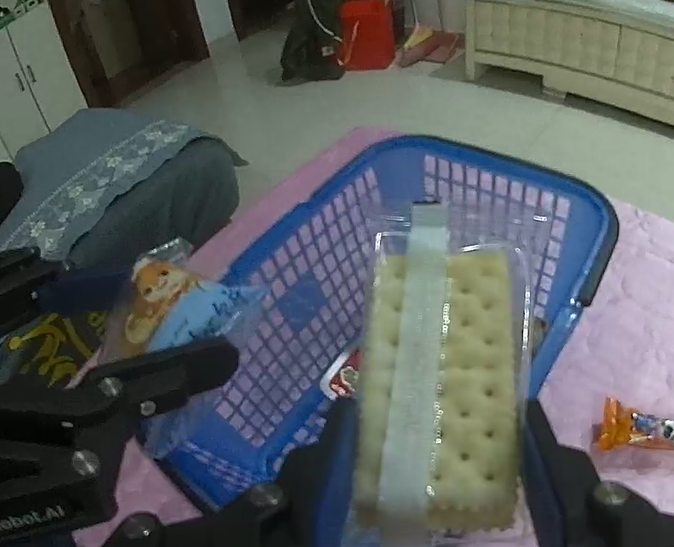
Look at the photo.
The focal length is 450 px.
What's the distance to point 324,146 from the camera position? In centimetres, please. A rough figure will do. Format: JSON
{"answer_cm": 144}
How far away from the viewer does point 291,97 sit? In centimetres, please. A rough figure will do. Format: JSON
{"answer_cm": 178}
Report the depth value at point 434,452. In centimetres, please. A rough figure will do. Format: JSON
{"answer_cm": 10}
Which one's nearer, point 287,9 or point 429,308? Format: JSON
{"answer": "point 429,308"}
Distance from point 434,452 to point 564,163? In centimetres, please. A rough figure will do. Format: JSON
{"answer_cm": 126}
